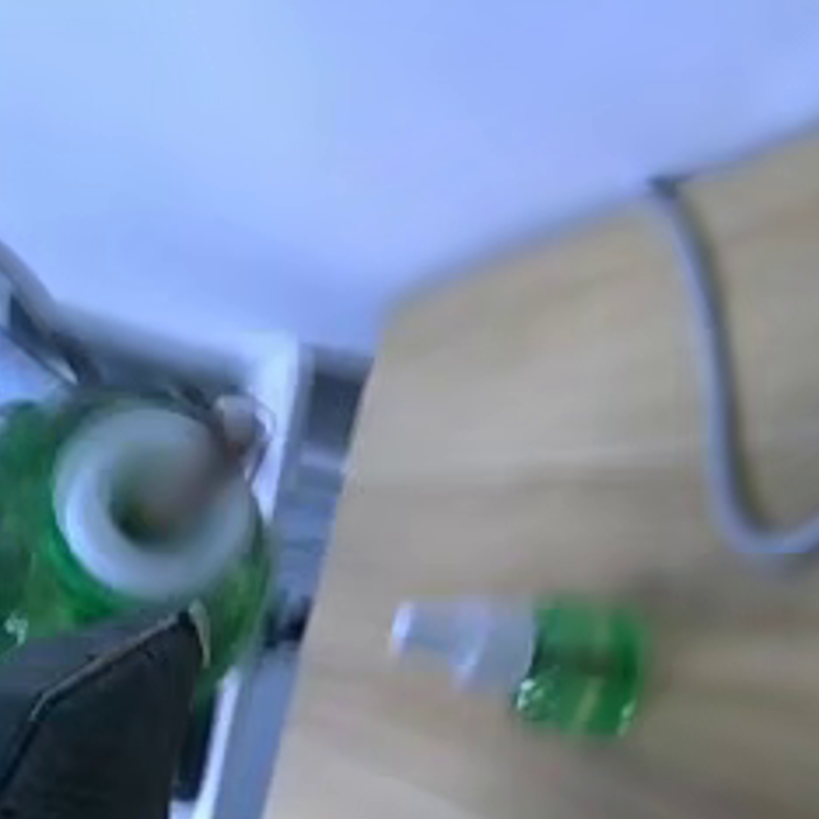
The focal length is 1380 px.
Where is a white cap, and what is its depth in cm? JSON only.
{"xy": [477, 638], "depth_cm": 43.1}
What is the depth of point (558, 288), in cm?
58.6
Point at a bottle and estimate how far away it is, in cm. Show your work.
Pixel: (565, 656)
Edge pixels: (442, 668), (645, 668)
Span in pixels = 645 - 442 = 203 px
Real span ~ 6.9 cm
Distance from the camera = focal length * real span / span in pixels = 1380 * 6.9 / 203 = 46.9 cm
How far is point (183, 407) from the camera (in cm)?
22.9
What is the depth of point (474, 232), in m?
0.65
